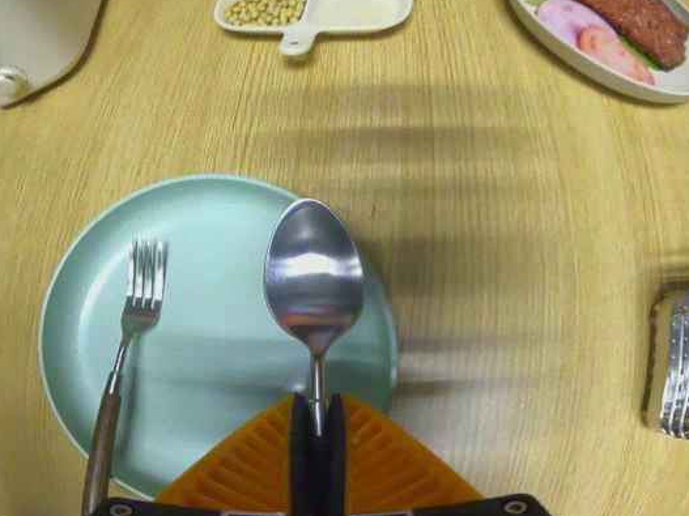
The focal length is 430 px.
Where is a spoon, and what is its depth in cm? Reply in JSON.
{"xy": [311, 271], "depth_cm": 17.3}
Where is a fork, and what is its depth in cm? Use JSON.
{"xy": [148, 251], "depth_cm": 24.4}
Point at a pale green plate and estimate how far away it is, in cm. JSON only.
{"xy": [218, 362], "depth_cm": 22.0}
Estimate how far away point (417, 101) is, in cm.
26.9
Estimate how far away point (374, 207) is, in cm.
24.8
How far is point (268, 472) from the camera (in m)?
0.092
